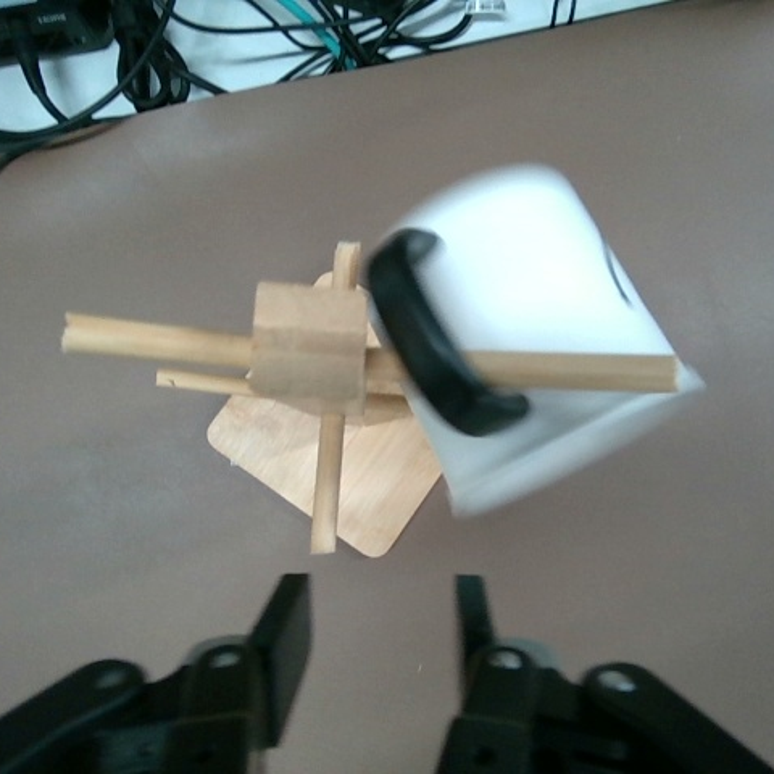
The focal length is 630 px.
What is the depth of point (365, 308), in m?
0.15
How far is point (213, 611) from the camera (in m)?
0.46
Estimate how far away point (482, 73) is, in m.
0.51
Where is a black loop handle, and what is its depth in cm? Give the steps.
Pixel: (470, 407)
Edge pixels: (388, 240), (493, 433)
Apparent size = sqrt((493 - 388)**2 + (433 - 240)**2) = 220 px
Actual size ~ 6.0 cm
Depth = focal length * actual size / apparent size = 630 * 6.0 / 220 = 17.2 cm
